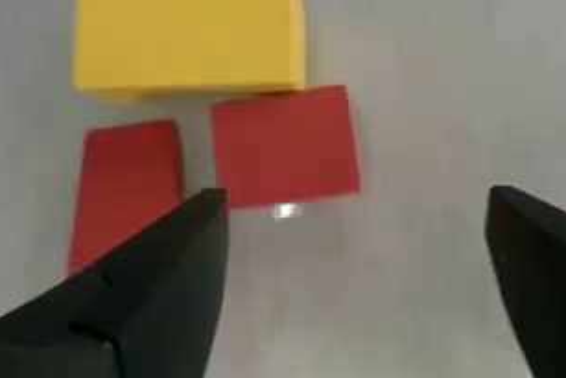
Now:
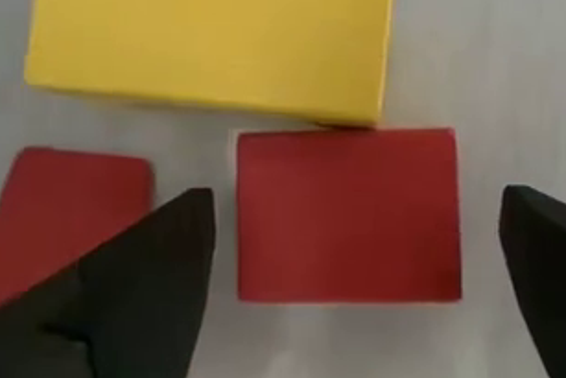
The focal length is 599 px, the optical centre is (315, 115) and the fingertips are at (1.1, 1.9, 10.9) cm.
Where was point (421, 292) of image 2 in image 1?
[335, 189]
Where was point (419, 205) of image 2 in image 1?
[327, 135]
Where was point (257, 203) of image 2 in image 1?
[227, 146]
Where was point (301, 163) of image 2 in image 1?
[252, 117]
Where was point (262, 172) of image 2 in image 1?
[228, 126]
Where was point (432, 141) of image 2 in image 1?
[331, 94]
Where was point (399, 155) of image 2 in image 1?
[311, 106]
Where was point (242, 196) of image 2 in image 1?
[217, 143]
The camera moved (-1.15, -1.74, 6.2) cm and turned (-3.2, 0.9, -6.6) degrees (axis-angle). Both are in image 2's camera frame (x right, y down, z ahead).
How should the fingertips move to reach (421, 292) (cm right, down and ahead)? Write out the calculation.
Match in image 1: (335, 189)
Lens distortion: small
With the camera's turn undone = (335, 189) rotated by (3.2, -0.9, 6.6) degrees = (319, 157)
Parallax in y = 157 - 292 = -135 px
Pixels from centre = 157 - 115 = 42 px
Depth = (focal length · move down - pixels from centre · move ahead) / parallax = (599 · (-1.74) - 42 · 6.2) / (-135) = (-1042.26 - 260.4) / (-135) = -1302.66 / (-135) = 9.6 cm
Right of the camera = (x - centre x) · depth / focal length = (421 - 315) · 9.6 / 599 = 1.7 cm
Down from the camera = (y - centre y) · depth / focal length = (292 - 115) · 9.6 / 599 = 2.8 cm
Offset = (right, down, depth) - fingertips = (1.7, 2.8, 9.6) - (1.1, 1.9, 10.9) = (0.6, 0.9, -1.3) cm
Between the fingers? yes
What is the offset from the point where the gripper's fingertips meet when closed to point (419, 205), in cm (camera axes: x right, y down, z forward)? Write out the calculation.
Match in image 1: (327, 135)
Lens distortion: small
With the camera's turn undone = (327, 135) rotated by (3.2, -0.9, 6.6) degrees = (317, 102)
Parallax in y = 102 - 205 = -103 px
Pixels from centre = 102 - 115 = -13 px
Depth = (focal length · move down - pixels from centre · move ahead) / parallax = (599 · (-1.74) - (-13) · 6.2) / (-103) = (-1042.26 - (-80.6)) / (-103) = -961.66 / (-103) = 9.3 cm
Right of the camera = (x - centre x) · depth / focal length = (419 - 315) · 9.3 / 599 = 1.6 cm
Down from the camera = (y - centre y) · depth / focal length = (205 - 115) · 9.3 / 599 = 1.4 cm
Offset = (right, down, depth) - fingertips = (1.6, 1.4, 9.3) - (1.1, 1.9, 10.9) = (0.5, -0.5, -1.6) cm
Between the fingers? yes
